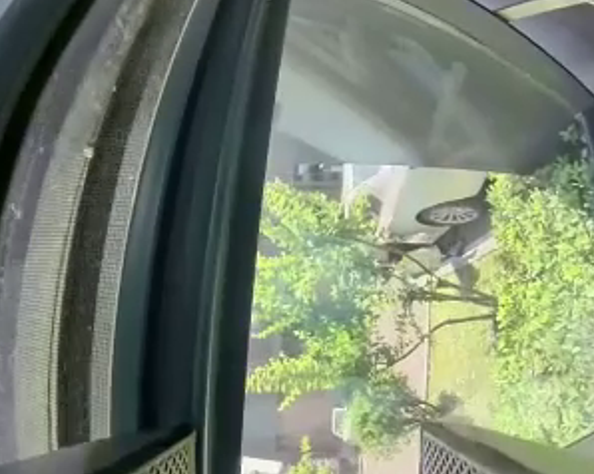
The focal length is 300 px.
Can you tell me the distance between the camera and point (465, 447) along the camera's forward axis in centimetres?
7.1

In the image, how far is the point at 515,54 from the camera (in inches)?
16.50

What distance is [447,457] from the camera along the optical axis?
75 millimetres

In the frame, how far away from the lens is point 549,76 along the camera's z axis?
44.0cm

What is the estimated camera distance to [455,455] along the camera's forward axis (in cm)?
7.1
